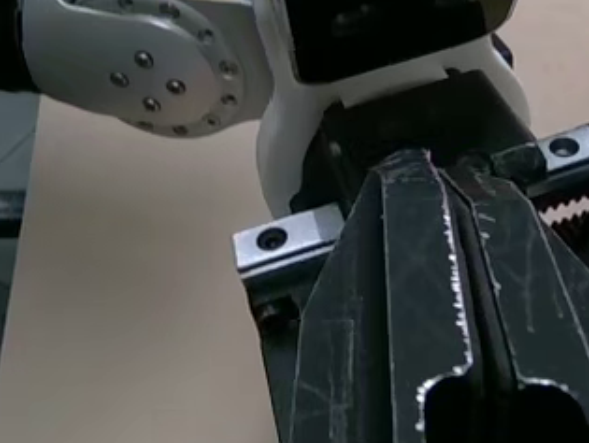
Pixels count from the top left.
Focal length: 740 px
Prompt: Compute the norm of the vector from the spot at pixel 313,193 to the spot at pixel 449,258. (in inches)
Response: 3.8 in

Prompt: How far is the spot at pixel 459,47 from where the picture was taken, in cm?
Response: 14.2 cm

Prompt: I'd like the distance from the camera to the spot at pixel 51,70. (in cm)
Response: 23.2 cm

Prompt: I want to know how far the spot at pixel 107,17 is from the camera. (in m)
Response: 0.211 m

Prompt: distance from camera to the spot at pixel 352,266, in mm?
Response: 71 mm

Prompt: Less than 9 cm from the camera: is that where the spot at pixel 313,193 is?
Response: no

